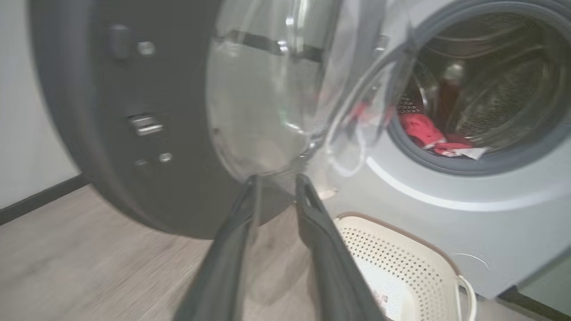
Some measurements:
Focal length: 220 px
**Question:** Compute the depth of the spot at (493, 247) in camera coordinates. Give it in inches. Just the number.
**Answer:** 20.1

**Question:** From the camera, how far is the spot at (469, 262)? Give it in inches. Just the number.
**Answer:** 22.2

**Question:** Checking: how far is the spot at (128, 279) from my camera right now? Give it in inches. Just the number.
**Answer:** 20.2

